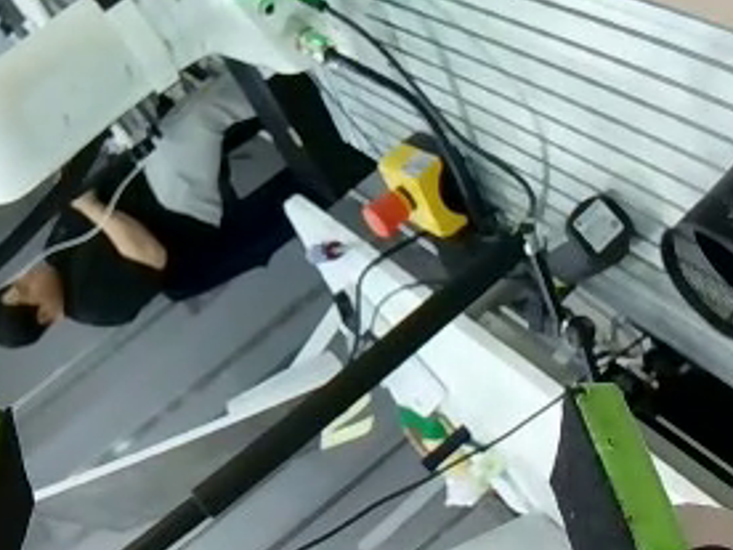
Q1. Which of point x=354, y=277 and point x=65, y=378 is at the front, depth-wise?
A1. point x=354, y=277

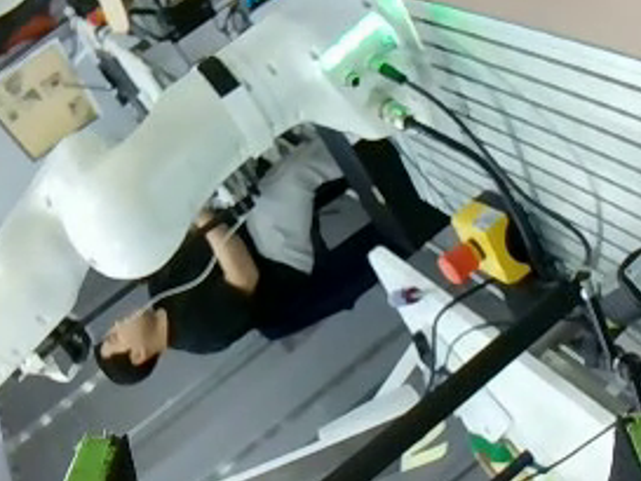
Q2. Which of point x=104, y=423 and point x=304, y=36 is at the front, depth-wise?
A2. point x=304, y=36

